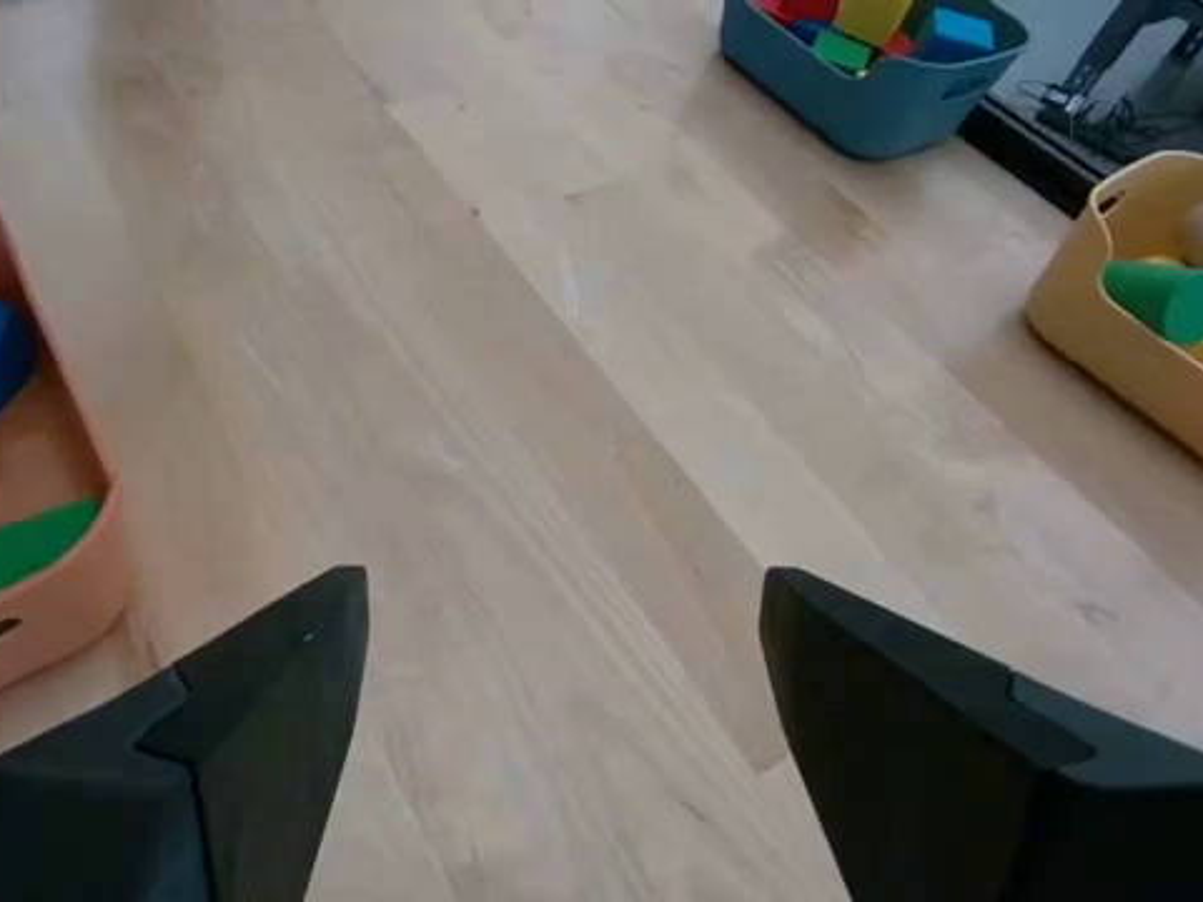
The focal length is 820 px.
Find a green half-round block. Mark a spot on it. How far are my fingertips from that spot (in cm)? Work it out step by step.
Where the fingertips would meet: pixel (571, 592), depth: about 10.9 cm
Green half-round block: pixel (1176, 299), depth: about 31.1 cm
Ahead = object depth - fingertip depth = 31.1 - 10.9 = 20.2 cm
Right of the fingertips: about 25.3 cm
Down from the fingertips: about -7.8 cm
Total distance = sqrt(ahead^2 + right^2 + down^2) = sqrt(20.2^2 + 25.3^2 + (-7.8)^2) = 33.3 cm
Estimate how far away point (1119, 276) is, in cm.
32.7
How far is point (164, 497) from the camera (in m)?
0.267
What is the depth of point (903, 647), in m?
0.080
